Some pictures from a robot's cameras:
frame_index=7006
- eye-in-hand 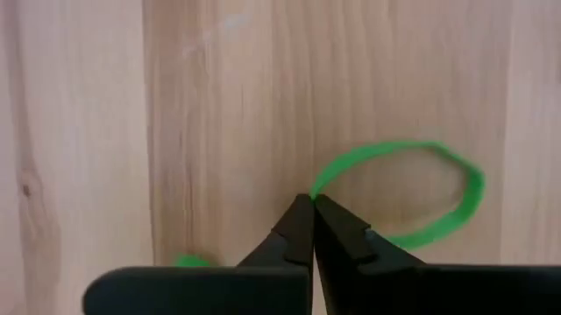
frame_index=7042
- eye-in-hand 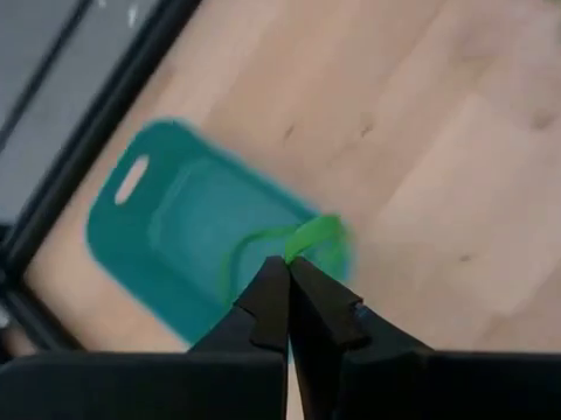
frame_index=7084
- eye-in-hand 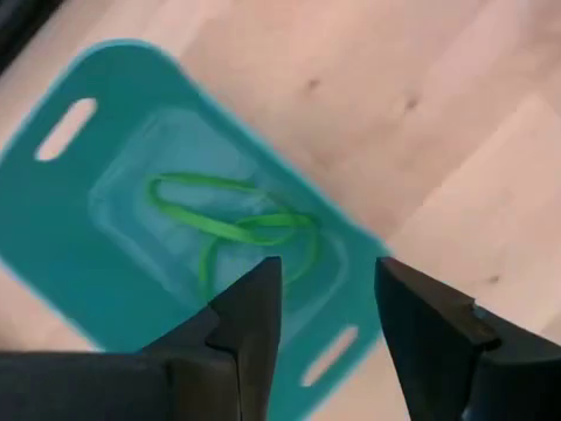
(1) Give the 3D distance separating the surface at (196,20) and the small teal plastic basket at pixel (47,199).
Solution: About 11.3 cm
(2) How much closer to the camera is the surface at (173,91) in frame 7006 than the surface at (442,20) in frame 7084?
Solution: 8.3 cm
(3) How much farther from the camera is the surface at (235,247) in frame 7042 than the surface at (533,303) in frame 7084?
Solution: 7.4 cm
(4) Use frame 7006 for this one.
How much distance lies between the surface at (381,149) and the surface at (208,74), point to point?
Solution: About 7.1 cm
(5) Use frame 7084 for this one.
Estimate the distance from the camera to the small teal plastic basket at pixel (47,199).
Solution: About 17.3 cm
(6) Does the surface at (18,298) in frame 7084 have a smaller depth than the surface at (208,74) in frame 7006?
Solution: No
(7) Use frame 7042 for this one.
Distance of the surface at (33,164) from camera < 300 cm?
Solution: Yes
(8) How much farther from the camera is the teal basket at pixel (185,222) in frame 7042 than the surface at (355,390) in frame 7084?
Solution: 7.3 cm
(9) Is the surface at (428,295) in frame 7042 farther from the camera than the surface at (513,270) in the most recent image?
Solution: Yes
